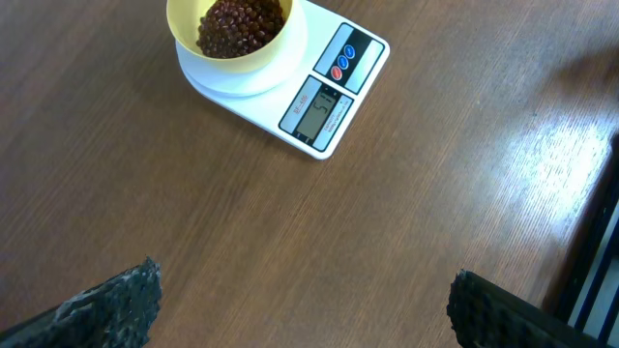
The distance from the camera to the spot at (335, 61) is 339 millimetres.
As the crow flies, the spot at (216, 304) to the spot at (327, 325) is 113 millimetres.
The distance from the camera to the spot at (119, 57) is 382 millimetres.
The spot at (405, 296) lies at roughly 306 millimetres from the camera.
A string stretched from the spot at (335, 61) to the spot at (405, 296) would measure 253 millimetres.
